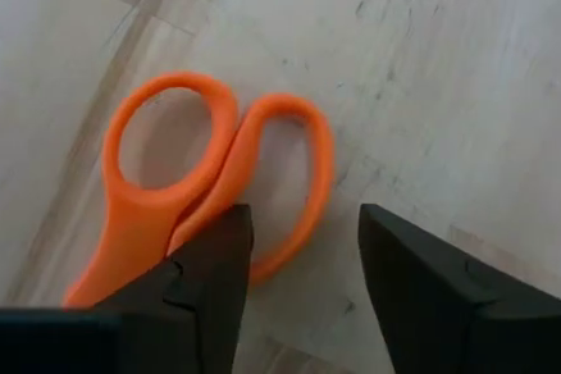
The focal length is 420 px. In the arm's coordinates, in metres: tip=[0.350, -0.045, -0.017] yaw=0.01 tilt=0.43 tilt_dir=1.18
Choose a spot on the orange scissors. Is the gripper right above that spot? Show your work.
Orange scissors: at (208, 187)
Spot straight below the gripper: (307, 219)
Gap right in the picture ≈ -0.026 m
Gap up in the picture ≈ 0.009 m
Picture right, in the arm's axes = (cos(yaw), sin(yaw)) = (cos(0.01), sin(0.01)) = (1.000, 0.010)
Picture up, in the arm's axes = (-sin(yaw), cos(yaw)) = (-0.010, 1.000)
Move = gap right × picture right + gap up × picture up = -0.026 × (1.000, 0.010) + 0.009 × (-0.010, 1.000) = (-0.026, 0.009) m
Goal = tip + move = (0.350, -0.045) + (-0.026, 0.009) = (0.324, -0.036) m
Distance to move = √((-0.026)² + 0.009²) = 0.028 m
Lined up (within 0.02 m)? 0.028 ≥ 0.02, so no
